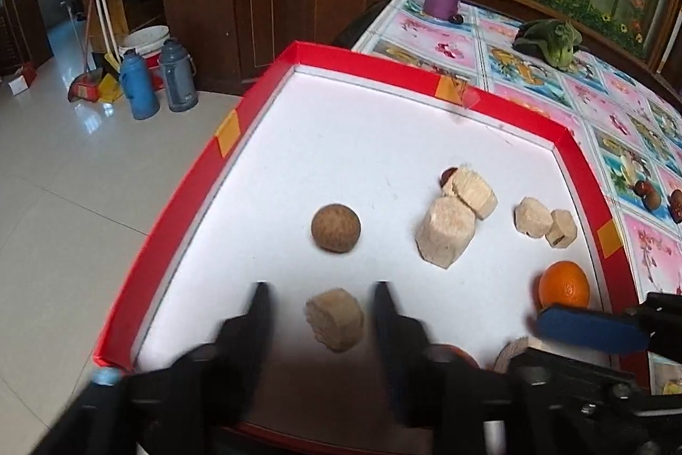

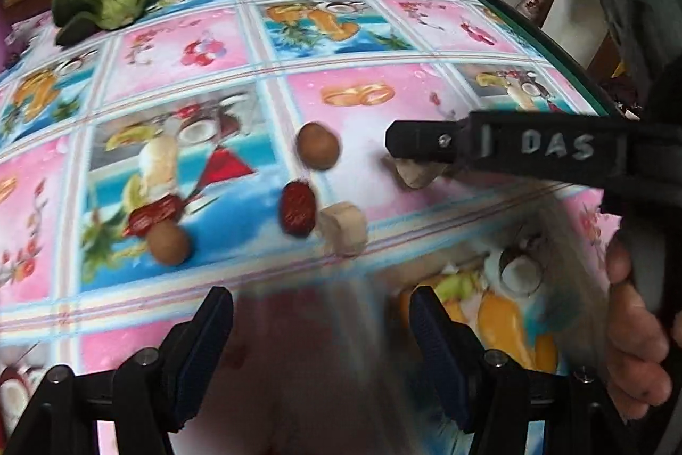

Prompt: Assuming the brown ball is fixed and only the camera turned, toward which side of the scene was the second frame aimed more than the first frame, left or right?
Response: right

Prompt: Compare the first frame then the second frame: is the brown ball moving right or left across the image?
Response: left

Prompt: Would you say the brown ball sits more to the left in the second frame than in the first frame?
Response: yes

